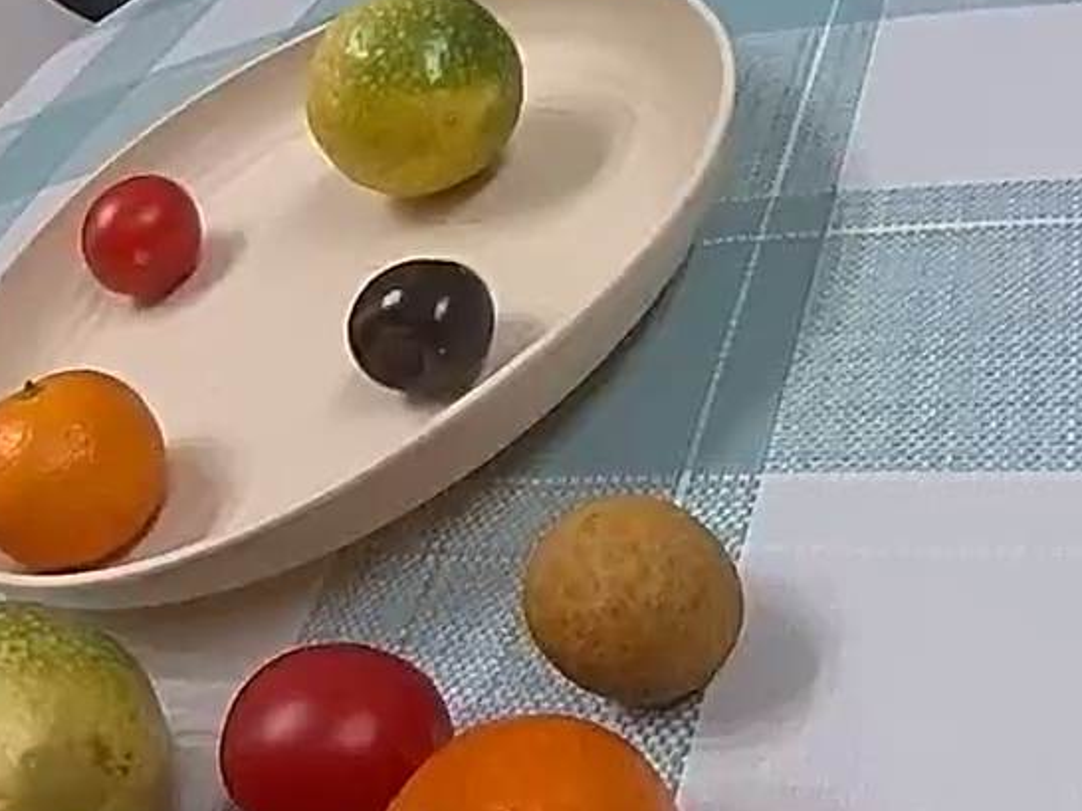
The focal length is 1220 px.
Measured in 3D, the distance from the dark cherry at pixel (419, 322) to the yellow-green lime at pixel (419, 72) is 6.3 cm.
Measured in 3D, the distance from the tan round fruit at pixel (629, 581) to the red tomato at pixel (331, 724) is 4.1 cm.
Edge to edge, the tan round fruit at pixel (629, 581) spans 2.7 cm.
The image puts the tan round fruit at pixel (629, 581) at a depth of 14.6 cm.
The distance from the camera to the yellow-green lime at pixel (419, 72) comes out to 22.6 cm.
